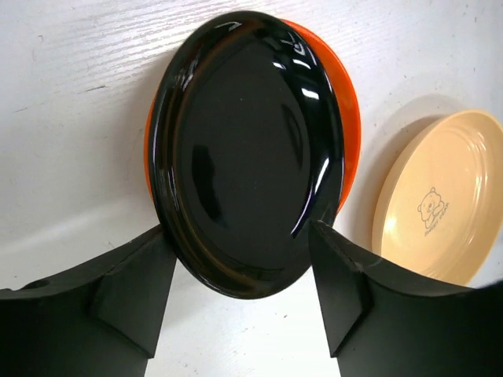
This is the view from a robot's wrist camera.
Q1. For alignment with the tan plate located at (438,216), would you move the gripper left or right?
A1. That's right.

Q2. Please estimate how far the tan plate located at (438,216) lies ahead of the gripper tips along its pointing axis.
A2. About 9.8 cm.

